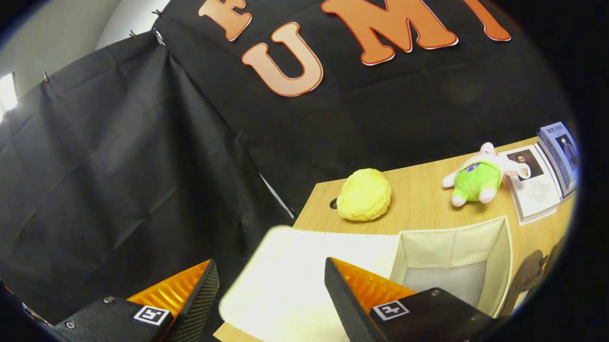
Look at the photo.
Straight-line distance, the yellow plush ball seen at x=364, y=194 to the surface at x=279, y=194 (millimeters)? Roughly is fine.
That's roughly 728 millimeters.
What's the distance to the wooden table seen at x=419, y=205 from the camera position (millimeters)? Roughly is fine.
I'd estimate 528 millimeters.
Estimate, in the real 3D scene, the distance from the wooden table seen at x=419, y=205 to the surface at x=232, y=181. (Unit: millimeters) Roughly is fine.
About 810 millimeters, straight-line.
